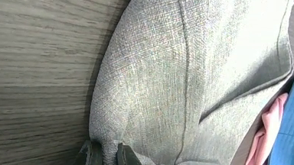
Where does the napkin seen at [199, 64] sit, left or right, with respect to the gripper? Right!
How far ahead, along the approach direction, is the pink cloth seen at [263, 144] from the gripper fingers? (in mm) Close to 128 millimetres.
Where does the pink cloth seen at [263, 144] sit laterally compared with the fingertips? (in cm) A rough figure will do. About 19 centimetres right.
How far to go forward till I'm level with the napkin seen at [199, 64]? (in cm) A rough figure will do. Roughly 5 centimetres ahead of the tips.
